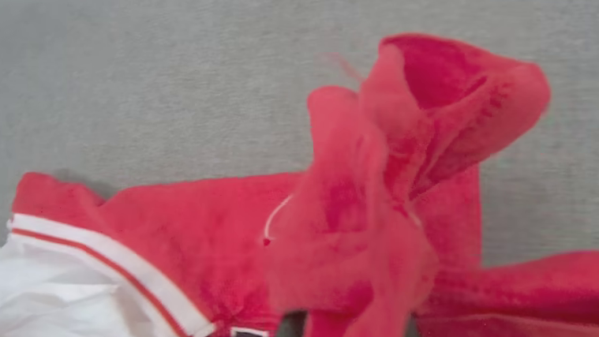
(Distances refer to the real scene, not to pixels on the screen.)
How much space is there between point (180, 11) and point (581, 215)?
29.7 centimetres

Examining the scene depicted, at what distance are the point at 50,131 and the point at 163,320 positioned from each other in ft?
0.636

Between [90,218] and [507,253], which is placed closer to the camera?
[507,253]

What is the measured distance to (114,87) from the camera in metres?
0.300

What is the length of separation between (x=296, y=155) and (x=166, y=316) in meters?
0.107

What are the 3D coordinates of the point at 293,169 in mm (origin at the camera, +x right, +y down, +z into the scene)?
(-3, 1, 220)

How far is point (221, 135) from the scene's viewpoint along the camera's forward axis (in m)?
0.247

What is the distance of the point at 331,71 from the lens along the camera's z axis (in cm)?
23.6

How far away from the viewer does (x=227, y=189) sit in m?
0.220

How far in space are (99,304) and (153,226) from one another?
0.152 ft

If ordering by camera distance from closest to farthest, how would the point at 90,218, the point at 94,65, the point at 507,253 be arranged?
the point at 507,253 < the point at 90,218 < the point at 94,65

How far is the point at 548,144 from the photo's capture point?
0.177 m

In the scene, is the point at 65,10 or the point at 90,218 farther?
the point at 65,10

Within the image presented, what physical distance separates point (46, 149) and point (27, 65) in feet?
0.343

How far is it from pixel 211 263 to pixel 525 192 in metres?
0.160

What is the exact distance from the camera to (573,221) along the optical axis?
6.41 inches

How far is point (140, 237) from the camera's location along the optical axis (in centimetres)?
21.9

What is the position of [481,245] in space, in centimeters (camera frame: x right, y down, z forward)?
(8.5, 3.6, 17.3)

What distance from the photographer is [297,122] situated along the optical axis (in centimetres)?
23.0

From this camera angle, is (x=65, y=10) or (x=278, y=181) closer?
(x=278, y=181)

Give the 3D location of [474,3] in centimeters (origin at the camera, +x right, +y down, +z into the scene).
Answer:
(10.2, -9.7, 22.0)

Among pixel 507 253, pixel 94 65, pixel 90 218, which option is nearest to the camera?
pixel 507 253

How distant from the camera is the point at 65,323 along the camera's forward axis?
0.685 ft
